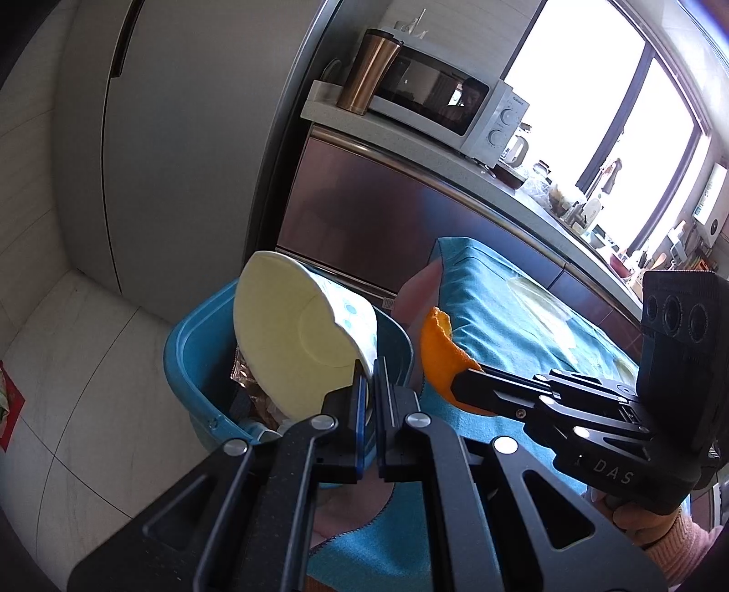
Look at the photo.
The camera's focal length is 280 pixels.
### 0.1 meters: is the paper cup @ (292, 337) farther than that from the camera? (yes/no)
yes

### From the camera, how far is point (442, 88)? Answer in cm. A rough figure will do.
55

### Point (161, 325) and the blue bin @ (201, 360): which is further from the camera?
point (161, 325)

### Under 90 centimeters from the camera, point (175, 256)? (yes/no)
yes

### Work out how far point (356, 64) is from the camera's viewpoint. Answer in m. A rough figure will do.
0.43

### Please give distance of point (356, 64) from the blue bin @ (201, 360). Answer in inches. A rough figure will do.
23

